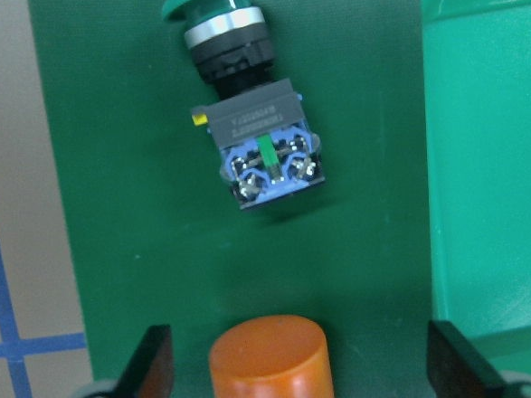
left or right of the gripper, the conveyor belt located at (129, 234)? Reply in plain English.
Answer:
Left, I think.
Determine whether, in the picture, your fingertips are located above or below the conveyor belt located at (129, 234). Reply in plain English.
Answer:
The fingertips appear below the conveyor belt located at (129, 234) in the picture.
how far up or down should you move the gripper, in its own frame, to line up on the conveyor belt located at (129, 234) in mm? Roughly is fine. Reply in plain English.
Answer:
Jog 35 millimeters up.
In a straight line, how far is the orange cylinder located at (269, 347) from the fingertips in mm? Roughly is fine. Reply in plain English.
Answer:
Looks like 12 millimeters.
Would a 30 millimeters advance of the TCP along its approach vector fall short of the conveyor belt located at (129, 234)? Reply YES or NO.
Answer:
NO
